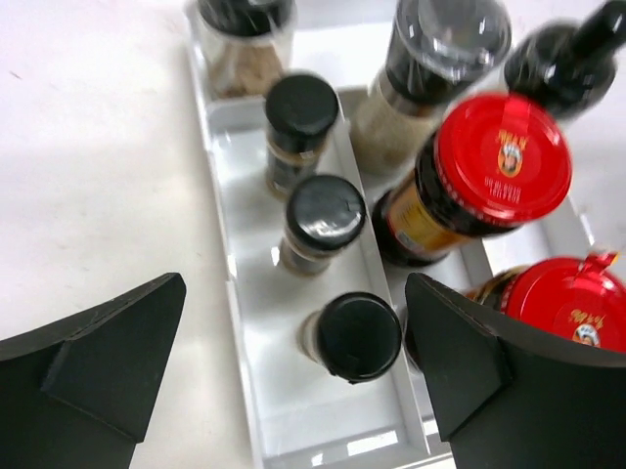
Operator: what is distance of the spot at pixel (359, 67) to the camera
[meters]
Robot: 0.343 m.
Operator: How far into the scene is the spot at pixel (321, 277), counting from the camera? [meters]
Robot: 0.290 m.
Operator: How far into the scene is the dark bottle located at (567, 59), counting from the camera? [meters]
Robot: 0.215 m.
Operator: what is distance of the spot at pixel (551, 393) to the camera
[meters]
Robot: 0.063 m.
Operator: Verify: the spot at pixel (512, 223) has smaller depth from the camera than the spot at pixel (383, 445).
Robot: Yes.
Operator: Tell me which of the spot at pixel (66, 156) and the red caps located at (502, 156) sits nearer to the lens.
Robot: The red caps located at (502, 156).
